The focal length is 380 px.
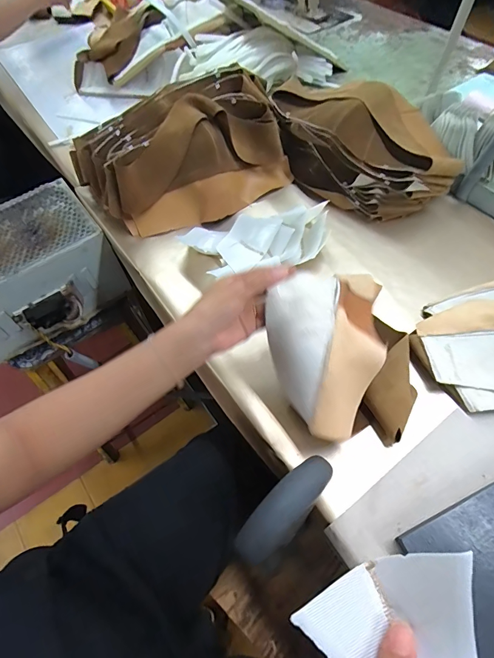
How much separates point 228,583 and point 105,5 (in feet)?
5.189

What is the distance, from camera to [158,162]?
1.977 feet

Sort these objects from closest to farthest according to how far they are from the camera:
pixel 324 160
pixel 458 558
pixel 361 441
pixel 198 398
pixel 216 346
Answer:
pixel 458 558 → pixel 216 346 → pixel 361 441 → pixel 324 160 → pixel 198 398

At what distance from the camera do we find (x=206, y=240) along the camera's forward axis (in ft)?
2.001

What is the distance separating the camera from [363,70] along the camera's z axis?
0.908m

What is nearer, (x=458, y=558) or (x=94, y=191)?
(x=458, y=558)

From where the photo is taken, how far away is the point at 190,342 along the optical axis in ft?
1.262

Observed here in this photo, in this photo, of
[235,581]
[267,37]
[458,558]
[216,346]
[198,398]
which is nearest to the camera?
[458,558]

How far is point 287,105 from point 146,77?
16.15 inches

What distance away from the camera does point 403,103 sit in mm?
591

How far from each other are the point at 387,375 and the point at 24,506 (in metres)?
1.118

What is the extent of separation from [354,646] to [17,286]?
653mm

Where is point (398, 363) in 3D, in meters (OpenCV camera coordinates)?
(0.183, 0.041, 0.456)

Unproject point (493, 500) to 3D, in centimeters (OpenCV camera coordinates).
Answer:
(25.0, 17.4, 38.3)

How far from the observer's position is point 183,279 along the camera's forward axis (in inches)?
23.25

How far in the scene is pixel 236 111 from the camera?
0.643 m

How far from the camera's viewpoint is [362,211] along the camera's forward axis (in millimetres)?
639

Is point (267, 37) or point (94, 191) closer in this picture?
point (94, 191)

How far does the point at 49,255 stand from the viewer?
0.631 m

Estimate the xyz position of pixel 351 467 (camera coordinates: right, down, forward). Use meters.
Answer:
(0.120, 0.160, 0.437)

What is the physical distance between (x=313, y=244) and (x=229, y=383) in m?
0.253

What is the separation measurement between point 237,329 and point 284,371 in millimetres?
73

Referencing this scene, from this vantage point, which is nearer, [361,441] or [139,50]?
[361,441]
